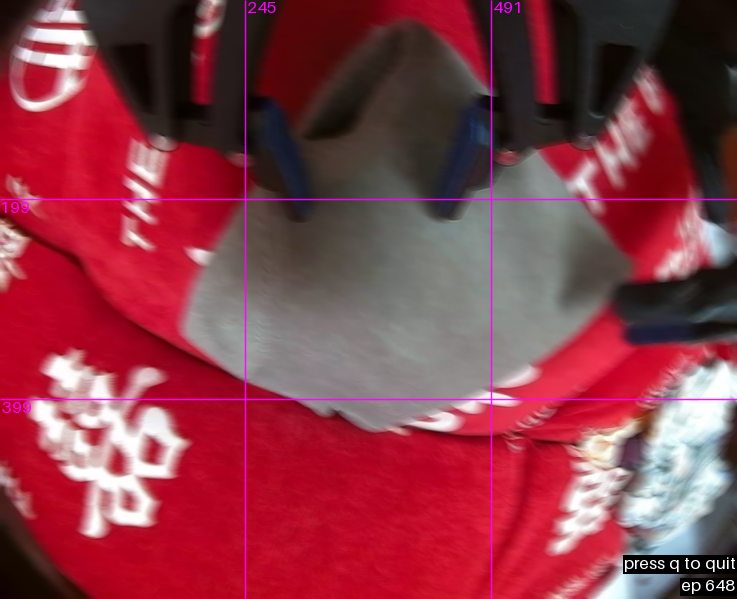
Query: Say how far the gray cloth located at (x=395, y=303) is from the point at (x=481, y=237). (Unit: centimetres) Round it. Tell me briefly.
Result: About 5cm apart.
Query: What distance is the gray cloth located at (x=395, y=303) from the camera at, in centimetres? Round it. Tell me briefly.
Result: I'd say 15cm.
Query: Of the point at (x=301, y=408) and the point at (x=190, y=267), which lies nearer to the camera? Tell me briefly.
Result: Closer: the point at (x=190, y=267)
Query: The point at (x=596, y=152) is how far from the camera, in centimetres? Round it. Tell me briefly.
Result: Somewhere near 13cm.
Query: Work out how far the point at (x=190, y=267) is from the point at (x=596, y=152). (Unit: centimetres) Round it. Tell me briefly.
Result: Roughly 31cm.
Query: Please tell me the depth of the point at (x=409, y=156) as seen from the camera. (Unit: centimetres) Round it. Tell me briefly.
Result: The depth is 11cm.
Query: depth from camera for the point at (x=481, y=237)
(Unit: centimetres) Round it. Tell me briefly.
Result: Looks like 13cm.
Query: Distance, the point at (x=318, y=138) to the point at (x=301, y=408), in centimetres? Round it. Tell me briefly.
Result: approx 27cm
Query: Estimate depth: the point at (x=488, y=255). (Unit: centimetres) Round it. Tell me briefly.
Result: It's 13cm away.
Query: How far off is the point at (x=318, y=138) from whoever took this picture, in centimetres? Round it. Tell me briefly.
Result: About 12cm.
